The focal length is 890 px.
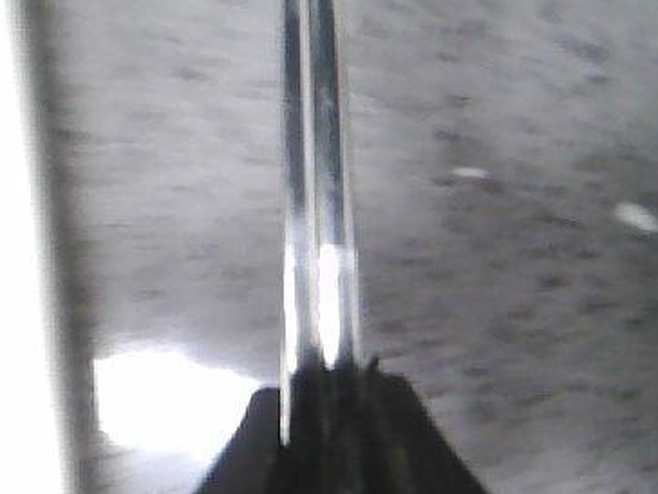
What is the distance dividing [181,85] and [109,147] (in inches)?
0.72

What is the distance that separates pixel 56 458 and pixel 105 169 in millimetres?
58

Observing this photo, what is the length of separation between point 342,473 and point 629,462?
85mm

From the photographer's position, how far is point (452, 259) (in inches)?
6.50

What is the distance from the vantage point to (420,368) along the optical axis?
0.552 ft

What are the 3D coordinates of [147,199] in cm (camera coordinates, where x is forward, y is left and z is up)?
(16.9, 3.5, 0.9)

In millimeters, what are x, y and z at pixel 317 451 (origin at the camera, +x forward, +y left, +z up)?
(98, 1, -22)

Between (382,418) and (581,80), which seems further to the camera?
(581,80)

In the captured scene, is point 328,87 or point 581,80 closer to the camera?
point 328,87

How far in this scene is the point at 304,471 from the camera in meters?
0.093

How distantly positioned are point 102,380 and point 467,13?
0.098 meters

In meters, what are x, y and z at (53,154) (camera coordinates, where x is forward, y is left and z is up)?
(0.170, 0.053, 0.018)

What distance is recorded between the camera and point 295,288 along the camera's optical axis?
160 mm

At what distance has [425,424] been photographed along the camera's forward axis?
102 mm

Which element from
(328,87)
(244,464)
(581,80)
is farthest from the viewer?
(581,80)

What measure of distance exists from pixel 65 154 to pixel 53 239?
1.7 centimetres

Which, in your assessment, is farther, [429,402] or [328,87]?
[429,402]

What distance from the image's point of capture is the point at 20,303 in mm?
171

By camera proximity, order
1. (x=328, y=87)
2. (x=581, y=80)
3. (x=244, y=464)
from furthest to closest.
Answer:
(x=581, y=80)
(x=328, y=87)
(x=244, y=464)

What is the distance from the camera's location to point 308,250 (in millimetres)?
136

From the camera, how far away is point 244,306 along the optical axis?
0.170 m

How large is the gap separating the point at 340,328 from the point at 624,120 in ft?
0.221

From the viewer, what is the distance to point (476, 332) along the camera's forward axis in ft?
0.546
